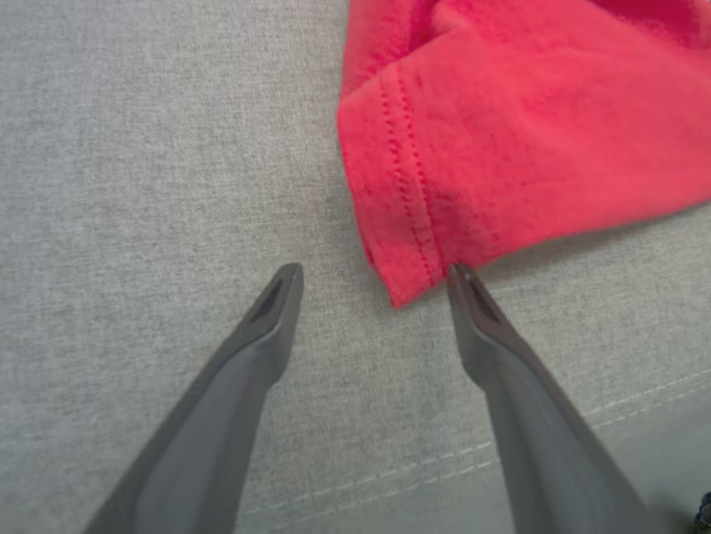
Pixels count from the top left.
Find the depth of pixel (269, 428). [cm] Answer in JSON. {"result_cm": 10.3}
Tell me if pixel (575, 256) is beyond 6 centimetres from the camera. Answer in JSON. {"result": true}
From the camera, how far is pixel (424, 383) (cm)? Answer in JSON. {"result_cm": 11.3}
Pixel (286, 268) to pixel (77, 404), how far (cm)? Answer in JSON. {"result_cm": 6.5}
